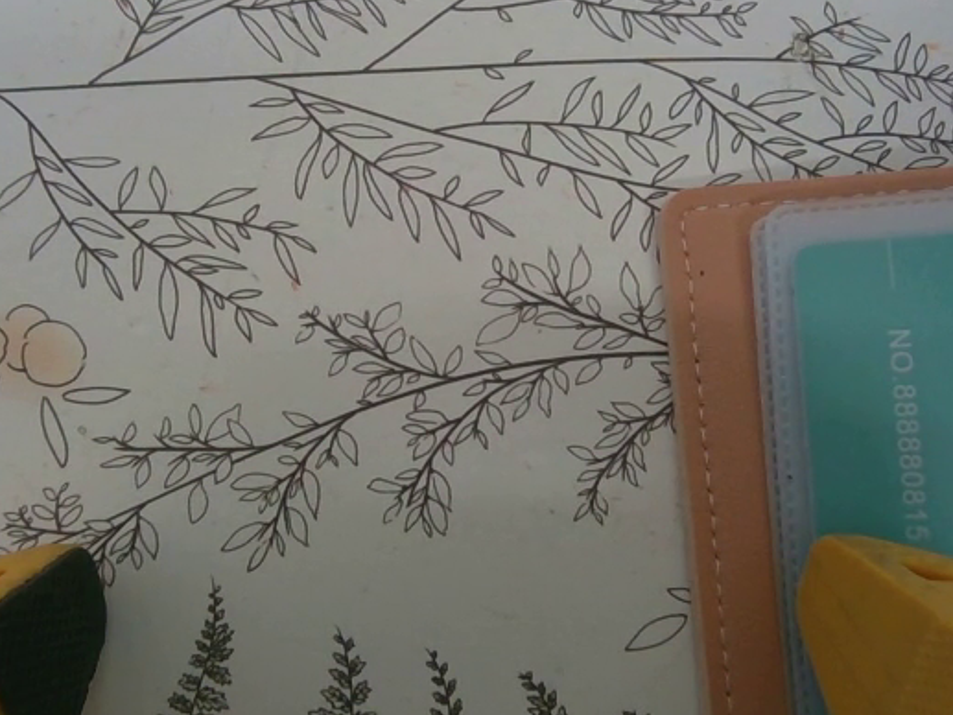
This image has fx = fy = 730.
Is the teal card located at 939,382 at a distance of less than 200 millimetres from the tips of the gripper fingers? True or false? True.
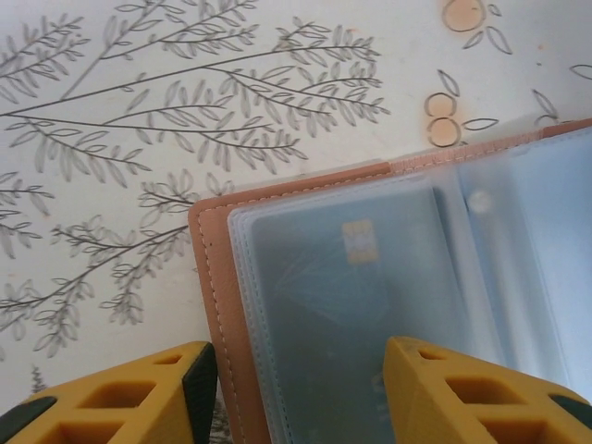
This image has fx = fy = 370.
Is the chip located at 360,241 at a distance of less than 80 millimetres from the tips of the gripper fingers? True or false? True.
